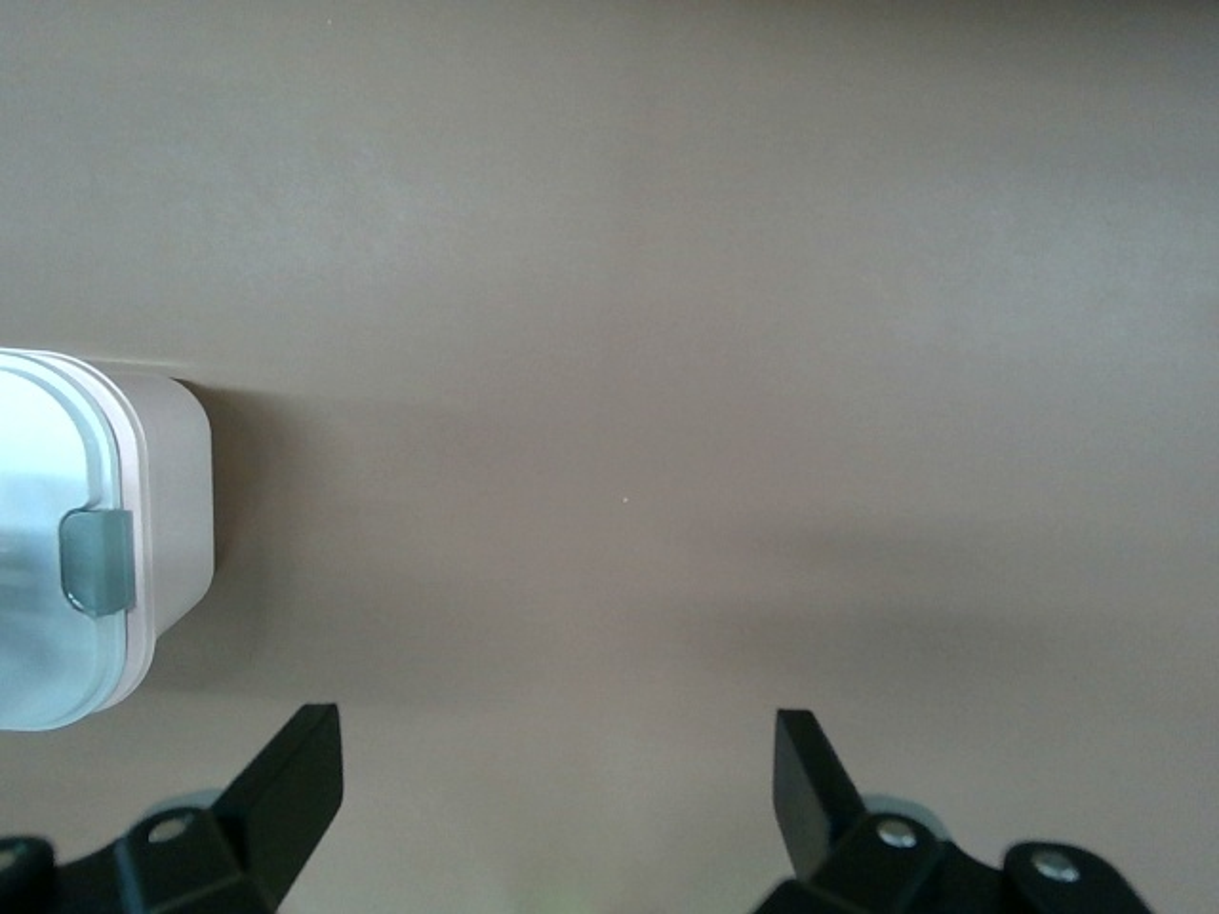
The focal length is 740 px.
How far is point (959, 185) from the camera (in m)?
0.563
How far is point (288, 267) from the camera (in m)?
0.564
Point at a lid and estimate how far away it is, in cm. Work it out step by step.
Pixel: (65, 524)
Opposite edges: (67, 377), (67, 722)
Apparent size = 722 - 377 = 345 px
Physical size: about 21.4 cm
Distance from the camera = focal length * physical size / apparent size = 740 * 21.4 / 345 = 45.9 cm
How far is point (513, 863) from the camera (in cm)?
64.8
